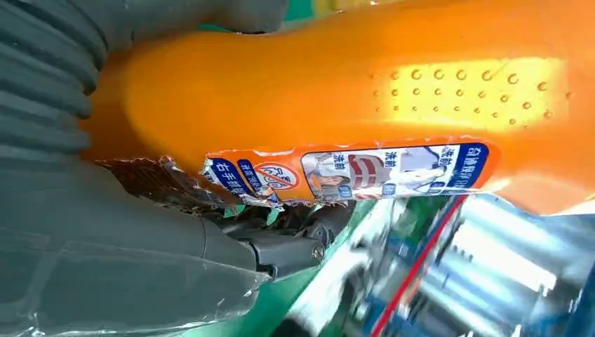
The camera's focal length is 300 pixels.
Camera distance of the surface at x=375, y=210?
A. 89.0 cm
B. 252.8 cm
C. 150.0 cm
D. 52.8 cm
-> A.
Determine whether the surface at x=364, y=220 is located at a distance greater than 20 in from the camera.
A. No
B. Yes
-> B.
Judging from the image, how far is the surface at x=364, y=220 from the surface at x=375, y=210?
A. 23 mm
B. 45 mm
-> B.
